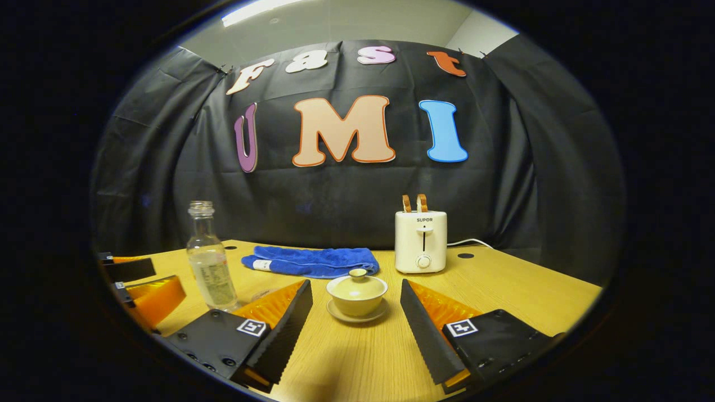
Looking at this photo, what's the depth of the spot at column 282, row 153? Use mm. 642 millimetres.
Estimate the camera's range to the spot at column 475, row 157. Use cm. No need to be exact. 57 centimetres.
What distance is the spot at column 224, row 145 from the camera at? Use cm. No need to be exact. 66 centimetres.
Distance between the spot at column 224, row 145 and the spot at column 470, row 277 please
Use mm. 1102 millimetres.
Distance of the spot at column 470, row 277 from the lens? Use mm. 333 millimetres.
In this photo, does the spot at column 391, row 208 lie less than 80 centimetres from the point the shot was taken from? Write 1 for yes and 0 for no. 1
